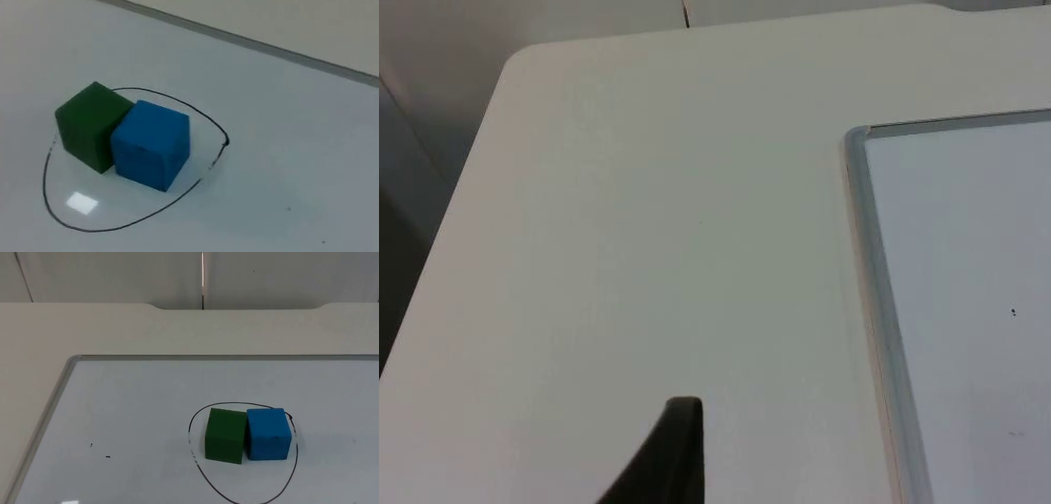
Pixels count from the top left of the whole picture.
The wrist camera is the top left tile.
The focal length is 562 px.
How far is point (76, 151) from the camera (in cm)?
50.1
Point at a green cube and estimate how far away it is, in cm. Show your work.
Pixel: (91, 125)
Endpoints: (73, 155), (112, 90)
Apparent size = sqrt((112 - 73)**2 + (155 - 90)**2) = 76 px
Real size ~ 6.7 cm
Depth = focal length * real size / apparent size = 562 * 6.7 / 76 = 49.5 cm
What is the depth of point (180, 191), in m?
0.486
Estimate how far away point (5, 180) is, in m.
0.493
